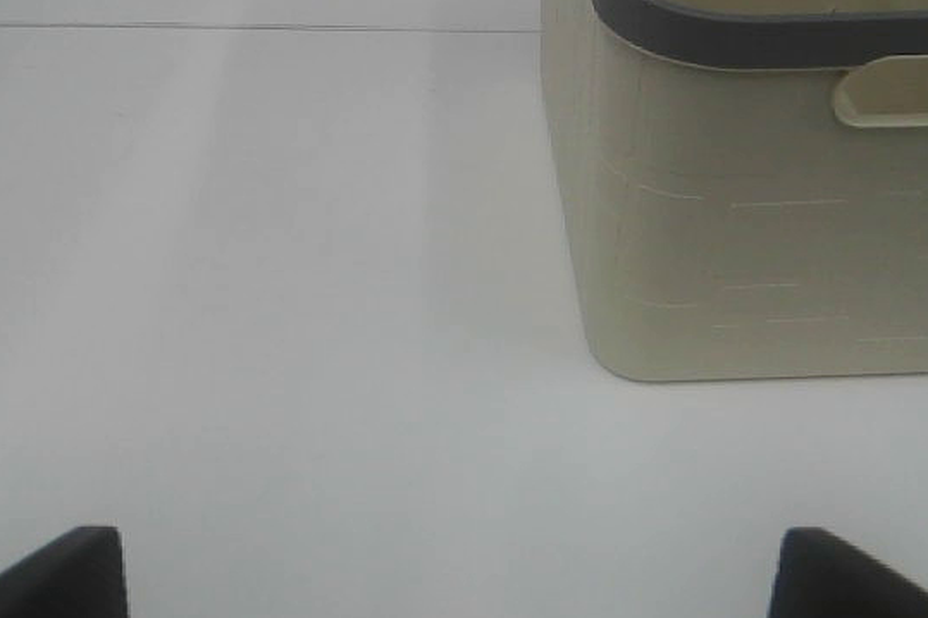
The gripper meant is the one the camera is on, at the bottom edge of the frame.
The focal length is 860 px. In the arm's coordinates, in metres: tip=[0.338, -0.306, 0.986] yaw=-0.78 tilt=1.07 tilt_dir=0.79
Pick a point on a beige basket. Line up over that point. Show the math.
Beige basket: pixel (777, 205)
Spot straight below the gripper: below the image
Error right in the image ≈ 0.138 m
Error up in the image ≈ 0.223 m
Image right, in the arm's axes = (cos(yaw), sin(yaw)) = (cos(-0.78), sin(-0.78)) = (0.711, -0.703)
Image up, in the arm's axes = (-sin(yaw), cos(yaw)) = (0.703, 0.711)
Move = error right × image right + error up × image up = 0.138 × (0.711, -0.703) + 0.223 × (0.703, 0.711) = (0.255, 0.062) m
Target = tip + move = (0.338, -0.306) + (0.255, 0.062) = (0.593, -0.244) m
Length of the move = √(0.255² + 0.062²) = 0.262 m
Already lined up (within 0.02 m)? 0.262 ≥ 0.02, so no
